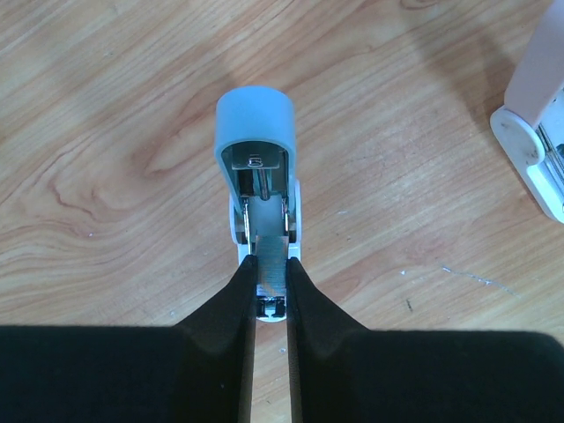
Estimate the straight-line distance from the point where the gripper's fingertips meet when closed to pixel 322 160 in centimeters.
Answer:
5.0

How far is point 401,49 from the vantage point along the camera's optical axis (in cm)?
15.5

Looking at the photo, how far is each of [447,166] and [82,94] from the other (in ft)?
0.522

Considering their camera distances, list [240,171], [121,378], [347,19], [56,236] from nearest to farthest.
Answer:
[121,378]
[240,171]
[347,19]
[56,236]

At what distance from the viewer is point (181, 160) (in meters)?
0.165

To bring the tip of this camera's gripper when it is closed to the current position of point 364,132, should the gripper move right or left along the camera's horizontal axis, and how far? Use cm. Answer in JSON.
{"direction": "right", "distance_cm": 3.9}

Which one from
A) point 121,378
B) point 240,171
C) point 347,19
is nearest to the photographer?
point 121,378

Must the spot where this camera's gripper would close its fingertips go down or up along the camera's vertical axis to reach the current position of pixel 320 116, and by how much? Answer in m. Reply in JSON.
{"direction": "up", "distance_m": 0.060}

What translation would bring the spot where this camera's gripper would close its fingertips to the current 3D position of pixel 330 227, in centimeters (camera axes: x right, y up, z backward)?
(2.6, 1.3, -2.3)

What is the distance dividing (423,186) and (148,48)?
13.0 centimetres

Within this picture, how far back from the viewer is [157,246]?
0.571ft

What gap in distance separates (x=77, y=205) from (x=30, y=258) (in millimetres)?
37

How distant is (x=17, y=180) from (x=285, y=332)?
0.466 ft

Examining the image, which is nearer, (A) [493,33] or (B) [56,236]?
(A) [493,33]

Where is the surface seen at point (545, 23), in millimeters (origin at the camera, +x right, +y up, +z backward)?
(69, 49, -101)

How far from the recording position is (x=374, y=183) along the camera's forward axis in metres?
0.167

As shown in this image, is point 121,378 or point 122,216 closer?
point 121,378

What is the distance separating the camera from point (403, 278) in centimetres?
17.7

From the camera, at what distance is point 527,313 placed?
181 mm

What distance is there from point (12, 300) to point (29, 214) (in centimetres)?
4.6

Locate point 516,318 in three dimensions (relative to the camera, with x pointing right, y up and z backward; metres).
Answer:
(0.112, -0.051, -0.181)

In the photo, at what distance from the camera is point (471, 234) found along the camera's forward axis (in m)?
0.172

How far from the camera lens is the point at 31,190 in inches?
6.63

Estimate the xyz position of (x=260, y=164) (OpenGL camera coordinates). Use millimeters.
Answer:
(-6, 13, -106)

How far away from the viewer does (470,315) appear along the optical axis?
0.594 ft

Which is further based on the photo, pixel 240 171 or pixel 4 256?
pixel 4 256

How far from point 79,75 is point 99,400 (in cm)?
16.3
